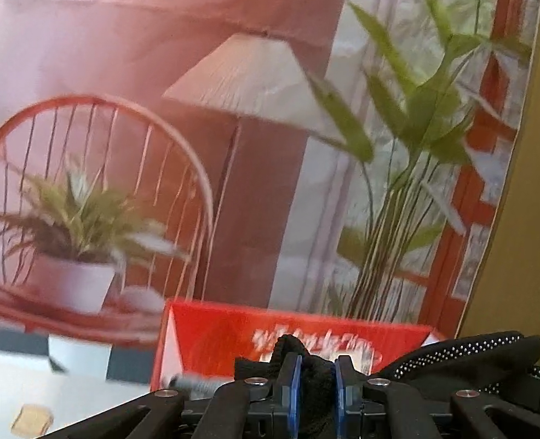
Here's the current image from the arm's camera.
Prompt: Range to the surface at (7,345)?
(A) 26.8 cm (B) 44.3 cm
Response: (B) 44.3 cm

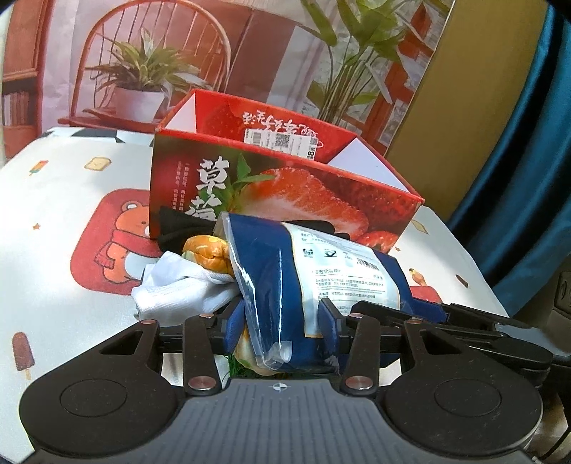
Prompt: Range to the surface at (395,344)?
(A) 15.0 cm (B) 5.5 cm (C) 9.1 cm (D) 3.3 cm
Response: (C) 9.1 cm

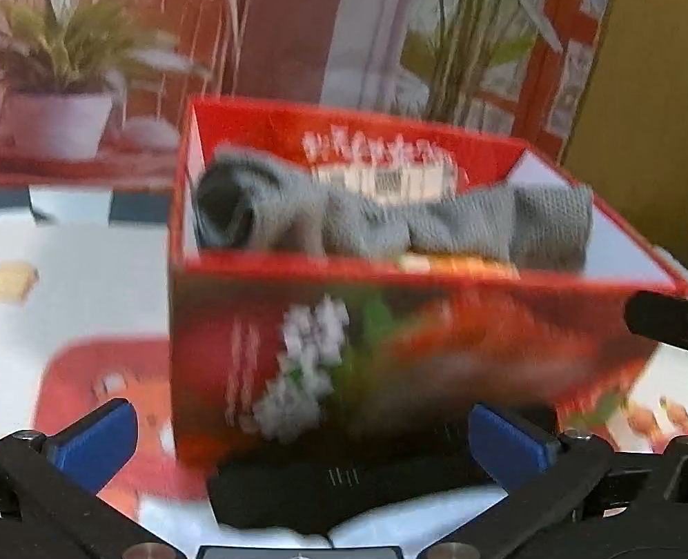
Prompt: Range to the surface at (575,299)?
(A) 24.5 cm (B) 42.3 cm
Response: (A) 24.5 cm

